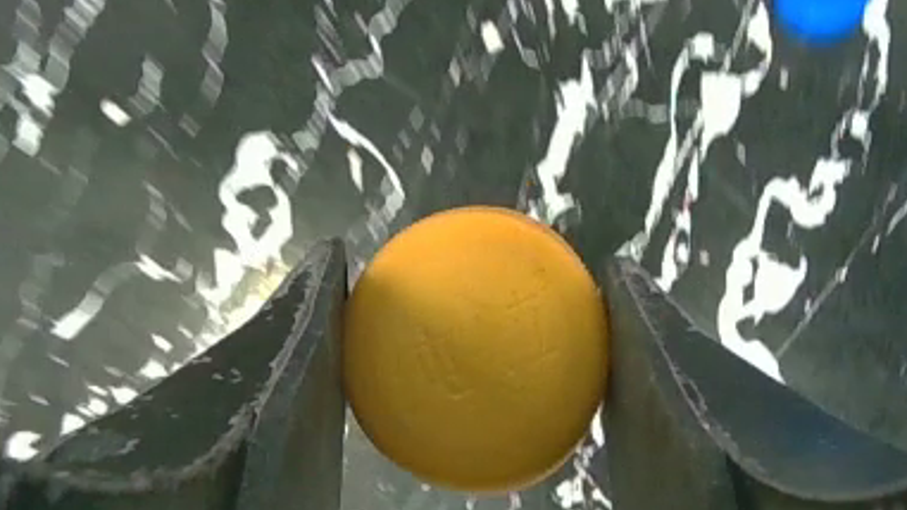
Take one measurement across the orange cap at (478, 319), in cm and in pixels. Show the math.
Real size ≈ 4.1 cm
Edges: (478, 206), (478, 492)
Size in the image = 492 - 206 = 286 px
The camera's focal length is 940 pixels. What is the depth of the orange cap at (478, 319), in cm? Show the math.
Distance = focal length · real size / size in the image = 940 · 4.1 / 286 = 13.5 cm
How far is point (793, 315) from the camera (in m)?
0.295
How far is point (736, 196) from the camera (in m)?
0.304
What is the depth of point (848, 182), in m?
0.302
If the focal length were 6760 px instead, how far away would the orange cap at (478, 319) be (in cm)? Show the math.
Distance = focal length · real size / size in the image = 6760 · 4.1 / 286 = 96.9 cm
